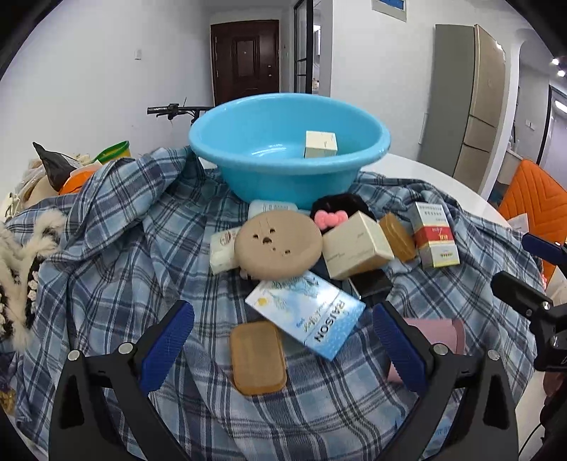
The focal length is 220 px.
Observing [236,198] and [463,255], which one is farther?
[236,198]

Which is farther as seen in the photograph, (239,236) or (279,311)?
(239,236)

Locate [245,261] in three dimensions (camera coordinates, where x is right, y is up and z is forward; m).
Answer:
(-0.033, -0.019, 0.184)

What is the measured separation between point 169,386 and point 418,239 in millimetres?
308

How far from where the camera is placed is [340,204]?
0.224m

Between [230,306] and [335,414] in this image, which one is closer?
[335,414]

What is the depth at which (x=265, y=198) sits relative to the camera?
28.3 cm

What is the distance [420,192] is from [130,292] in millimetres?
438

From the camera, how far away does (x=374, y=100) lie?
4.404 ft

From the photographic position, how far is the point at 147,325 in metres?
0.154

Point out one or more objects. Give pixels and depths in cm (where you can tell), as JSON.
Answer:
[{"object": "cream box", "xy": [320, 143], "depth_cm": 35.0}, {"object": "RAISON box", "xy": [312, 319], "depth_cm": 16.5}, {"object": "cream carton", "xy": [354, 244], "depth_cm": 18.1}, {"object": "orange chair", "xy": [532, 198]}, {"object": "plaid cloth", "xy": [124, 269], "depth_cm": 20.1}, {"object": "pink bow", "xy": [331, 218], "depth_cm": 21.2}]

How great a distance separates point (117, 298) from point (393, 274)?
0.302m

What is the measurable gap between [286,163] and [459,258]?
0.845 ft

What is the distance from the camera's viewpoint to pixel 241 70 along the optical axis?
3005 millimetres

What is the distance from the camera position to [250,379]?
0.444 feet

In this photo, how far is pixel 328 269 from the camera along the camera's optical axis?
196 mm

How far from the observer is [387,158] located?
1.774 ft

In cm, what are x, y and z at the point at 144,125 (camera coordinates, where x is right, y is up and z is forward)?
(-87.0, 71.0, 101.6)
